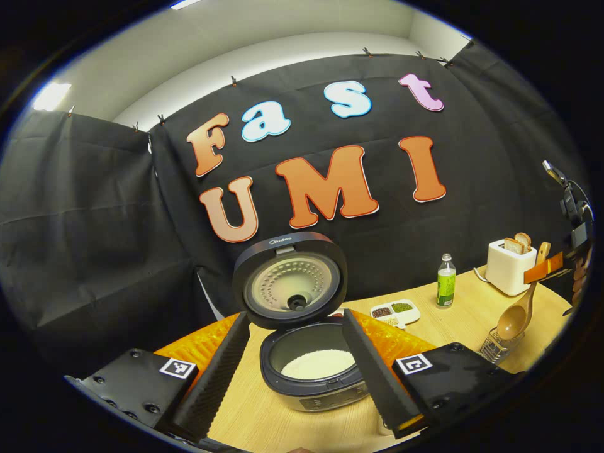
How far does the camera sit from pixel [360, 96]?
about 26.5 inches
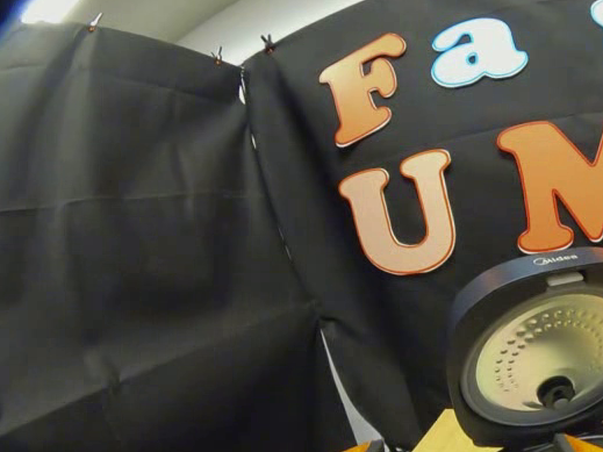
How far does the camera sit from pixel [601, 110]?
about 21.4 inches
